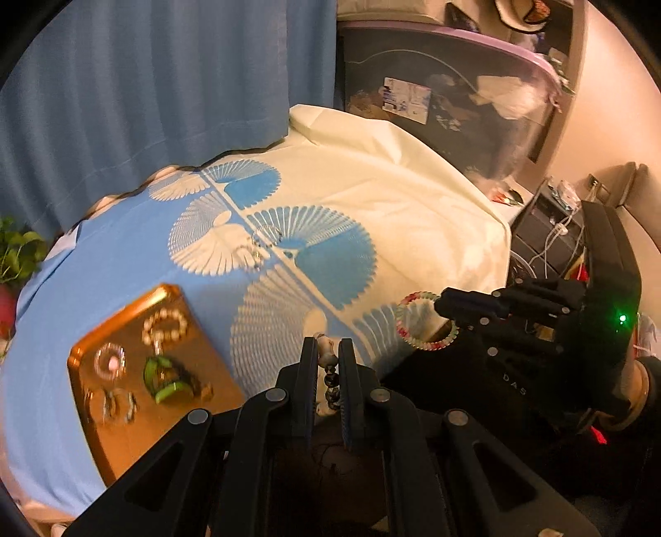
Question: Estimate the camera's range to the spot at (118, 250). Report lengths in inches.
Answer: The spot at (118, 250) sits about 15 inches away.

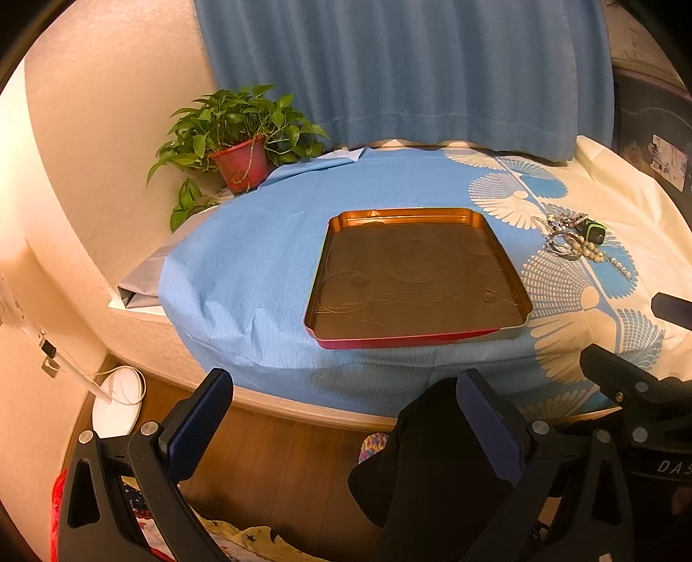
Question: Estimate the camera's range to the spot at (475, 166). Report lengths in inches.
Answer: The spot at (475, 166) sits about 22 inches away.

